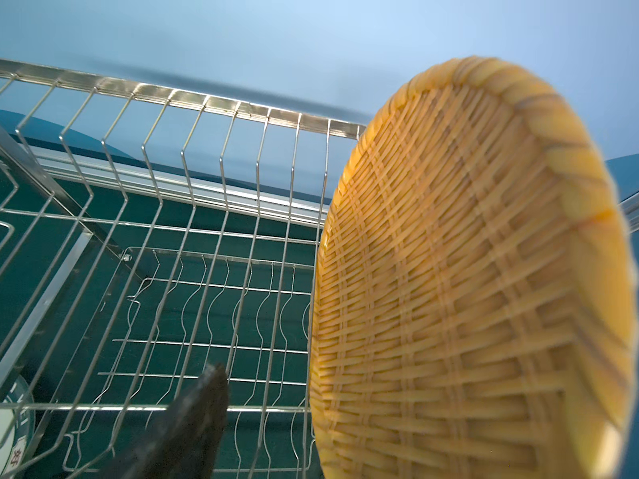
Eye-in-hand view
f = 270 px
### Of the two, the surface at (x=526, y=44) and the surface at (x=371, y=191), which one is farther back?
The surface at (x=526, y=44)

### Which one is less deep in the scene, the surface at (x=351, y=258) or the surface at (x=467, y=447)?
The surface at (x=467, y=447)

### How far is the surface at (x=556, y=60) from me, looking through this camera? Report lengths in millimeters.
Approximately 262 mm

